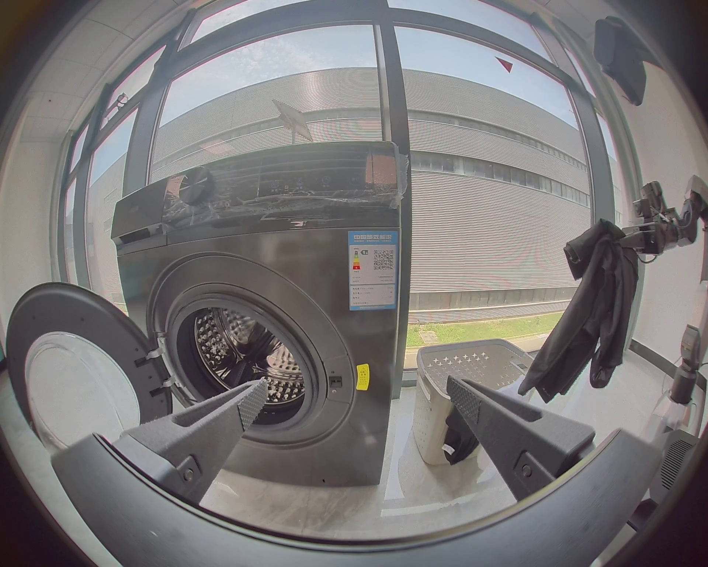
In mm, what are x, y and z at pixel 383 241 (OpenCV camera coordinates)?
(39, -55, 241)

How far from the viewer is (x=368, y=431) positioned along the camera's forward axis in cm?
31.3

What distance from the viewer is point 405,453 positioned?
1.668 feet

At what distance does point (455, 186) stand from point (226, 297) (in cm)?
108.2

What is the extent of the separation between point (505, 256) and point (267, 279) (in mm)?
1227

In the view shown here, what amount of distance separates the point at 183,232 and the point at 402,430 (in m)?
0.87

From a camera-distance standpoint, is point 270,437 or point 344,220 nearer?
point 344,220

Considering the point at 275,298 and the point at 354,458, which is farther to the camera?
the point at 354,458

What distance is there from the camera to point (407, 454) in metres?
0.50

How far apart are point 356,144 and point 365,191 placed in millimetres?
66

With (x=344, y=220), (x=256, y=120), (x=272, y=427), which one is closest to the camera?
(x=344, y=220)

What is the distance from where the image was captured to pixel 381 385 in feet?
0.94

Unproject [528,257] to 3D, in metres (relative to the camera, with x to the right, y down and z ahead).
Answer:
(1.091, -0.164, 0.927)

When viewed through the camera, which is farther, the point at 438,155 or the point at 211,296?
the point at 438,155

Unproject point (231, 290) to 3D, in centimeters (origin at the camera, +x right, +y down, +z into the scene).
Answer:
(-18.7, 1.1, 26.4)

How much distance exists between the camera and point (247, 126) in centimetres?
78.2

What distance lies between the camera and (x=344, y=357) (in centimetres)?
27.8

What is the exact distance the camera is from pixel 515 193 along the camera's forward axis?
84.4 cm

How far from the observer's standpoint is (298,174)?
0.22 meters

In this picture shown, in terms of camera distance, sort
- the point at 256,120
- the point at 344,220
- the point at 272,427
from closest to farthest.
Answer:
1. the point at 344,220
2. the point at 272,427
3. the point at 256,120

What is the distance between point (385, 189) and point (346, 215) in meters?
0.06

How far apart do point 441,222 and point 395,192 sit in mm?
813

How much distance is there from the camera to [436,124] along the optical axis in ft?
2.54
